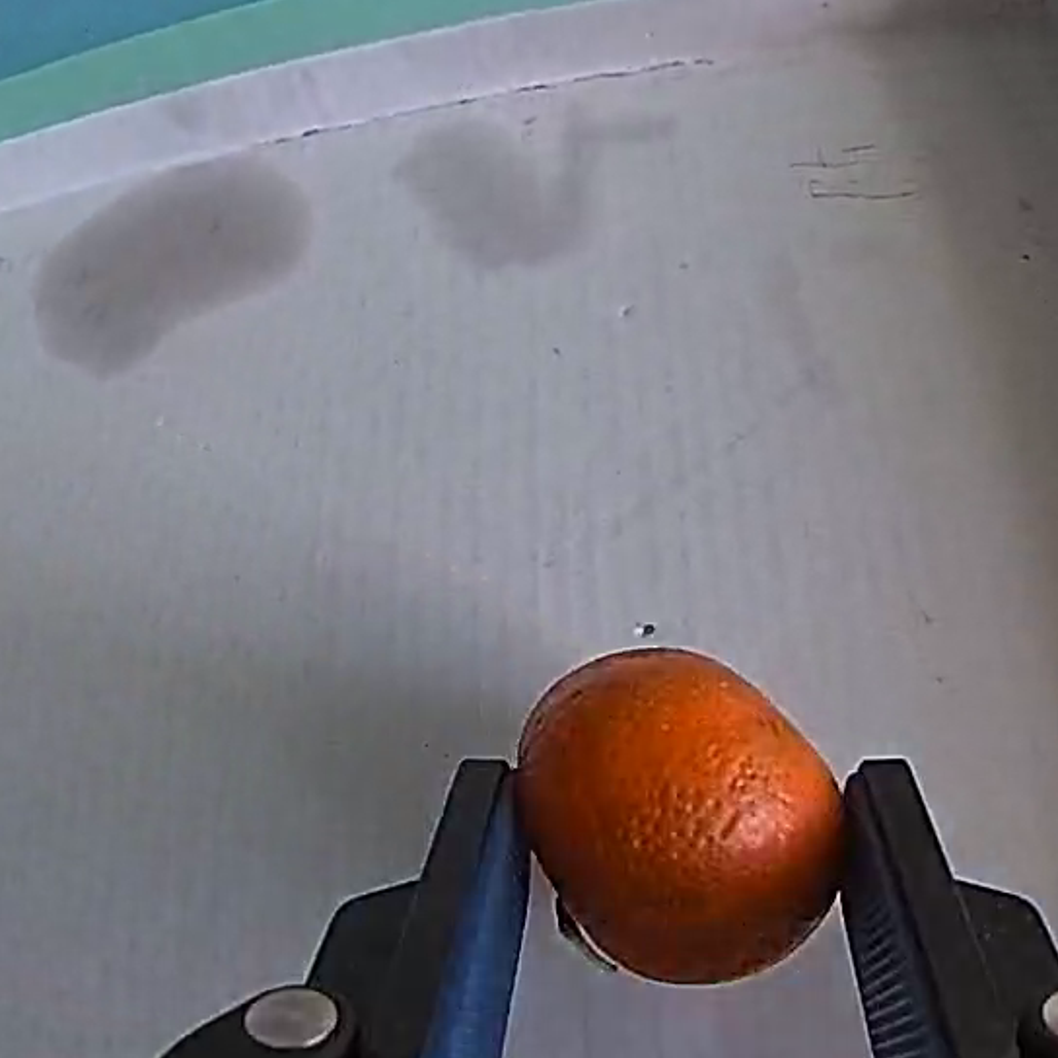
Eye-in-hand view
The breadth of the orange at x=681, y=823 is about 1 inch.
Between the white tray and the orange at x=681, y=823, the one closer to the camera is the orange.
